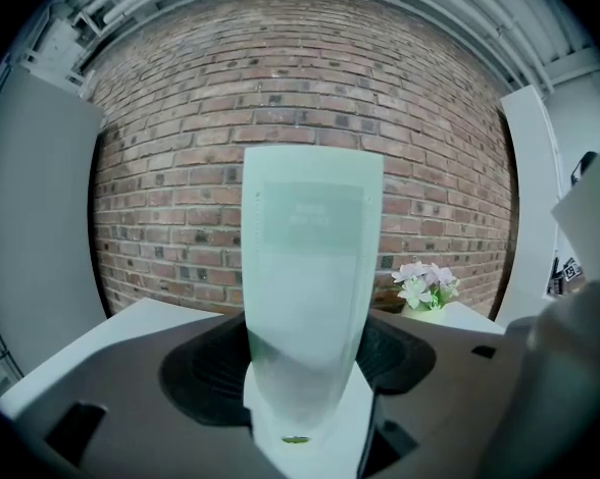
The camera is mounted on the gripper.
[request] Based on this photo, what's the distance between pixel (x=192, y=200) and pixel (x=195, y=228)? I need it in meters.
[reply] Best guess: 0.085 meters.
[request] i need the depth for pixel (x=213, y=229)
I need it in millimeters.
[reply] Somewhere near 408 millimeters.
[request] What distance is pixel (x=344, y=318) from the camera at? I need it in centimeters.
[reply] Approximately 6.4 centimeters.
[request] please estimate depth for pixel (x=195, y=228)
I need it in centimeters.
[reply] Somewhere near 40.6 centimeters.
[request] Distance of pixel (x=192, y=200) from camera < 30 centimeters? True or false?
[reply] false
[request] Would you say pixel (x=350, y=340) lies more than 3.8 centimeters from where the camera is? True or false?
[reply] true
